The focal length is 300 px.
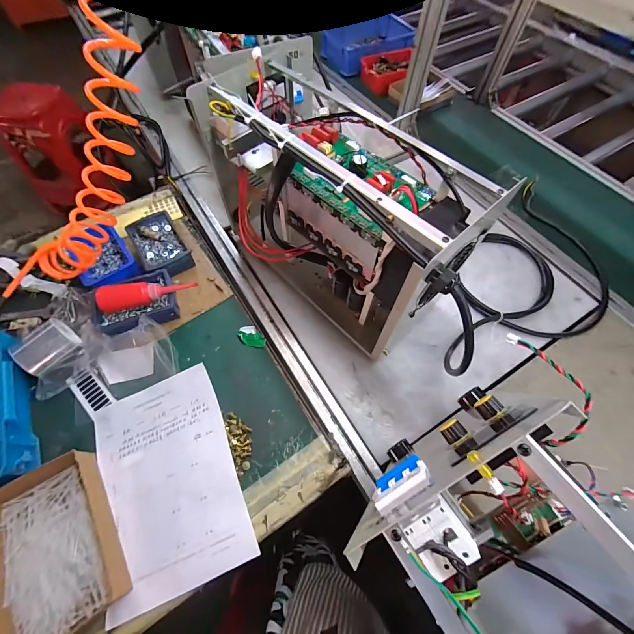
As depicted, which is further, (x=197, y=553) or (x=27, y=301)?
(x=27, y=301)

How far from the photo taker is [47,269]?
542 millimetres

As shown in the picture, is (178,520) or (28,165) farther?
(28,165)

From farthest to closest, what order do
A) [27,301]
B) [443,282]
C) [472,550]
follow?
[27,301] → [443,282] → [472,550]

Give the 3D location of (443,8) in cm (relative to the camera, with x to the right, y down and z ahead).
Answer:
(28.5, -69.4, 67.6)

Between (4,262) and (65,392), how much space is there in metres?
0.326

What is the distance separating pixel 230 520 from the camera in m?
0.430

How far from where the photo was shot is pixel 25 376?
0.511 meters

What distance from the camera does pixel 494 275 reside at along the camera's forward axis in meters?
0.674

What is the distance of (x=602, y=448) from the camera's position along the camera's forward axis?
507 mm

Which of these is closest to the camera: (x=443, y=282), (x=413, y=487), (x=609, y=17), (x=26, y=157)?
(x=413, y=487)

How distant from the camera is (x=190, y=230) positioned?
712mm

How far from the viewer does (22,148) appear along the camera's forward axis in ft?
5.134

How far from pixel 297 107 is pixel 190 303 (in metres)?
0.457

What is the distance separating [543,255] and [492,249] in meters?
0.114

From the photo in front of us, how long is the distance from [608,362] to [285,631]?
750 mm

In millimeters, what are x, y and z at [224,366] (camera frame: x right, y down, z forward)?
(-171, 90, 554)

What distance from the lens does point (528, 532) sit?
12.51 inches

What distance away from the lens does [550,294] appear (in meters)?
0.642

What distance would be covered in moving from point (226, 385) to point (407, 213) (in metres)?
0.405

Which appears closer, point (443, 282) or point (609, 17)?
point (443, 282)

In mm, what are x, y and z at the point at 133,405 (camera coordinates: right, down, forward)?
(-316, 152, 517)

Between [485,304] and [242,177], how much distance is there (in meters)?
0.553
